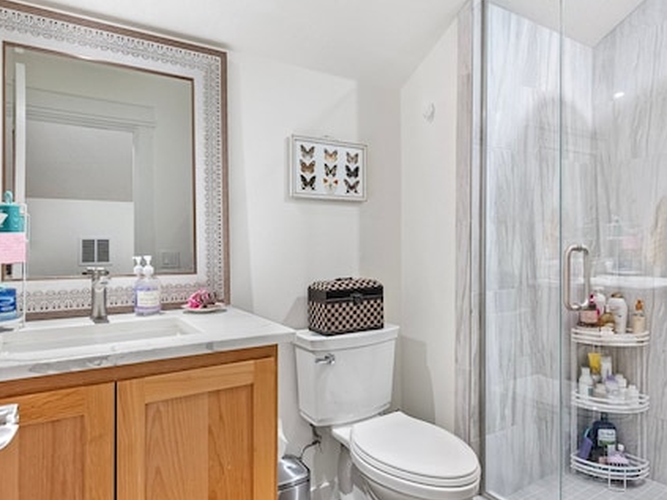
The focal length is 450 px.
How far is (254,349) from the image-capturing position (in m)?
1.31

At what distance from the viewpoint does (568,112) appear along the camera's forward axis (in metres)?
1.94

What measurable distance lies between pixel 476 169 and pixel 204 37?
4.02 feet

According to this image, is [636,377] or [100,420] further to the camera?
[636,377]

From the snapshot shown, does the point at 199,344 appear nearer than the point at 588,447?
Yes

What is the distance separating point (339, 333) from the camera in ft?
6.00

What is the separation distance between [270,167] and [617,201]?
1.56m

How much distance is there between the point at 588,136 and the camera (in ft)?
6.61

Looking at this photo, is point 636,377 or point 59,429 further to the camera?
point 636,377

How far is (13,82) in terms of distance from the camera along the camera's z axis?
4.85 feet

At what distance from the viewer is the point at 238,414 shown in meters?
1.28

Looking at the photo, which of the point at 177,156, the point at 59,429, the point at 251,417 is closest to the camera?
the point at 59,429

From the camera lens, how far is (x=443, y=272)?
2.06 m

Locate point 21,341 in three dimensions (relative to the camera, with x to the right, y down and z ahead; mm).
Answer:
(-917, 268, 1335)

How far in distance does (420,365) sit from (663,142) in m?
1.45

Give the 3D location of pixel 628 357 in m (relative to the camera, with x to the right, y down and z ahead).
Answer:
(1.37, 0.50, 2.10)

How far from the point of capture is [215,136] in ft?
5.94

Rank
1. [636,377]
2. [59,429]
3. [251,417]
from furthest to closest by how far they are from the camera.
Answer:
[636,377], [251,417], [59,429]

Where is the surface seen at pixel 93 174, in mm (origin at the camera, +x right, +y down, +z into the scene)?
(-850, -268, 1611)

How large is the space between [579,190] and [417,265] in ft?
2.56

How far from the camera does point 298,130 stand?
6.56 feet

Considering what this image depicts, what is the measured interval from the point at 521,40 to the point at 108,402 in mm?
2009

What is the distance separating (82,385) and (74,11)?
1.29 meters
